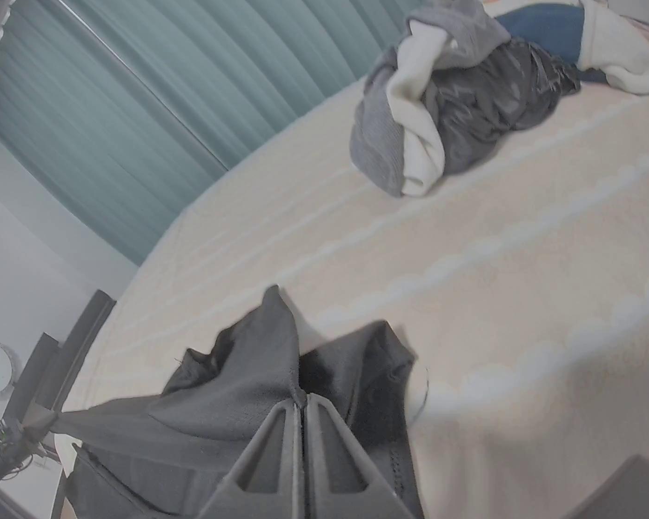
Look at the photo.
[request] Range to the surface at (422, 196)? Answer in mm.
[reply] Depth: 215 mm.
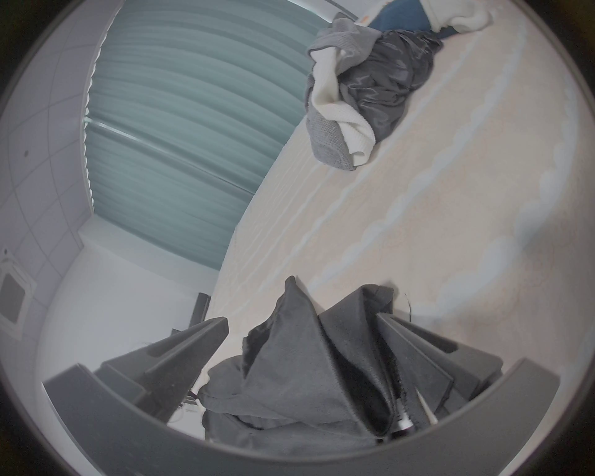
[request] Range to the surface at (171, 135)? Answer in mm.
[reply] Depth: 1116 mm.
